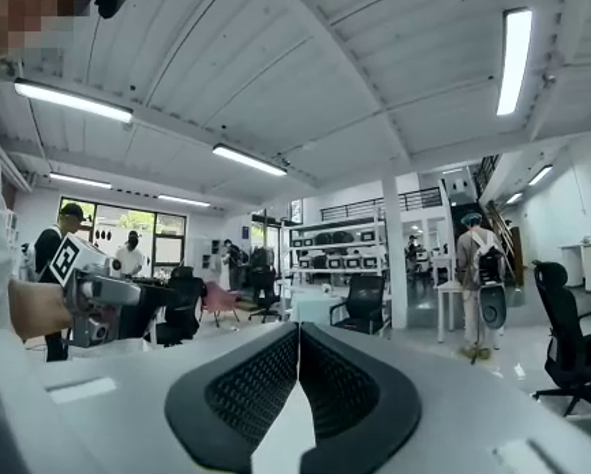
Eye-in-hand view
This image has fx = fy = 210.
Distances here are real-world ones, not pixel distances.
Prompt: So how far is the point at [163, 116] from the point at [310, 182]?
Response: 2.929m.

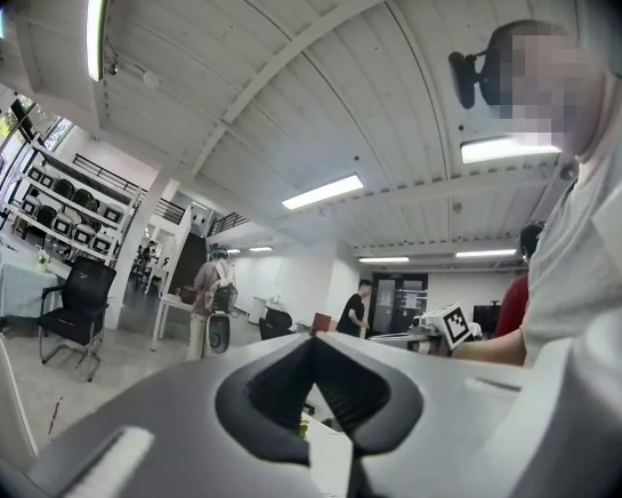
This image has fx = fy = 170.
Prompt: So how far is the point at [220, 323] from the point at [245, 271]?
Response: 4.776m.

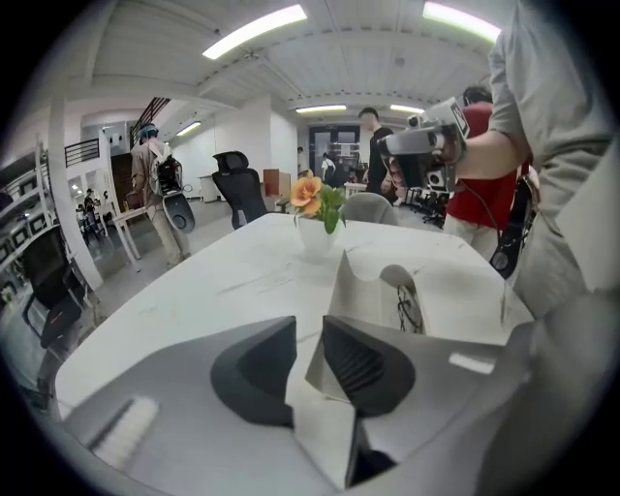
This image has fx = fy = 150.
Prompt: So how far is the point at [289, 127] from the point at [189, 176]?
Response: 3.825m.

